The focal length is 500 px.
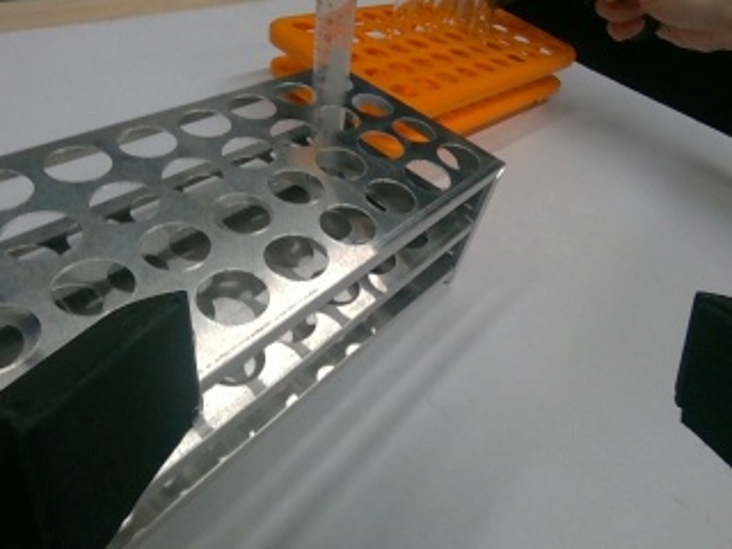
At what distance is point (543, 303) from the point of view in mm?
264

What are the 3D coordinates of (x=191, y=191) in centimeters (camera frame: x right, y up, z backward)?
(-5.5, 2.6, -15.9)

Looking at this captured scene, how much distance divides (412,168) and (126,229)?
10.5cm

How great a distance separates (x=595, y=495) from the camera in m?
0.19

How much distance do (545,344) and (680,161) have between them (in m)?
0.28

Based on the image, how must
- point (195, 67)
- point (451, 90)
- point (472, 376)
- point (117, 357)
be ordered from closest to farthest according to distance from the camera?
point (117, 357)
point (472, 376)
point (451, 90)
point (195, 67)

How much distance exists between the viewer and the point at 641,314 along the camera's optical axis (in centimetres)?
27.4

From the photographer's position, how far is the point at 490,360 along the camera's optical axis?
230 millimetres

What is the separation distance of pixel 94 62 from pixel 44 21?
0.382ft

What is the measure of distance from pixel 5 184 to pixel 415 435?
0.16 meters

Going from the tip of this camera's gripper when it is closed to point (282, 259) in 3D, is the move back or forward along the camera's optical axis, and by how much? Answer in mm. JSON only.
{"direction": "forward", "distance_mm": 37}

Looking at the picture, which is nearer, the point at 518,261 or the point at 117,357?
the point at 117,357

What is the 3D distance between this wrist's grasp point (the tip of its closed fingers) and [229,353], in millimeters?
51

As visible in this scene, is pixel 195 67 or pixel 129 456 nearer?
pixel 129 456

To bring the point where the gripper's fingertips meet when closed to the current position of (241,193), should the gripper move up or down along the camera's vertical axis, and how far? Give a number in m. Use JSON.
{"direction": "up", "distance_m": 0.034}

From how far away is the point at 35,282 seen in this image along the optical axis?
0.12 meters

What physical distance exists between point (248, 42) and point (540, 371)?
34.1cm

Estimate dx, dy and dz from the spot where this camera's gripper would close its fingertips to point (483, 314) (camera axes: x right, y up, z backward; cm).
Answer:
(4.5, -1.3, -13.7)

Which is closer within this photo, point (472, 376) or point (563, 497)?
point (563, 497)

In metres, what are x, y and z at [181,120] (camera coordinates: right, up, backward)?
(-0.068, 0.057, -0.187)

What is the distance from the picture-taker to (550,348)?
24.3 centimetres

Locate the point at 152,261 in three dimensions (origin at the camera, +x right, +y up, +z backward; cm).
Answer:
(-5.7, 0.3, -13.6)

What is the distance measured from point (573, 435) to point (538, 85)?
30.3cm

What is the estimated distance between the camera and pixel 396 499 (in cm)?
17.9

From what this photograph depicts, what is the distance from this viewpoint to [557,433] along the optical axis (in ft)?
0.69

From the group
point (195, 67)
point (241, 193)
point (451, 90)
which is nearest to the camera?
point (241, 193)

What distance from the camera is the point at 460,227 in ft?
0.74
